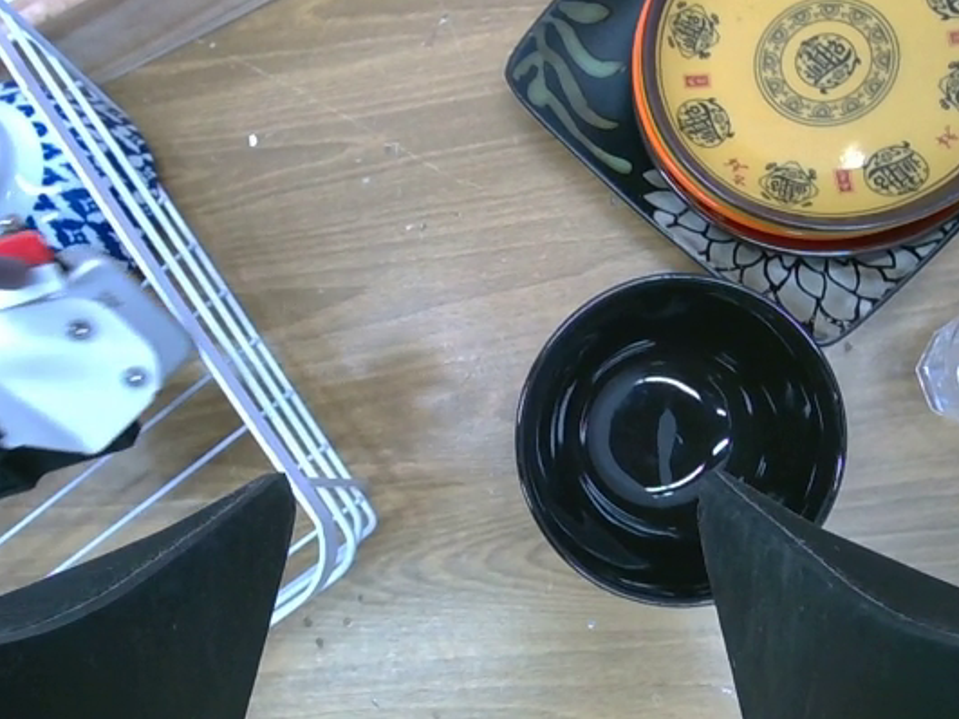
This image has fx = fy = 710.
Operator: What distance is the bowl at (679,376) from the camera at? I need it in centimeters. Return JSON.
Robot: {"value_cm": 29}
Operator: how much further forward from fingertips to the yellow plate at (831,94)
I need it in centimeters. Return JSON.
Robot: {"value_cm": 19}
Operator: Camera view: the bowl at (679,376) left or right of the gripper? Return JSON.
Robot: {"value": "right"}
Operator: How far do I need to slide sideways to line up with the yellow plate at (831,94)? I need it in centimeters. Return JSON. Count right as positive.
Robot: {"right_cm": 13}
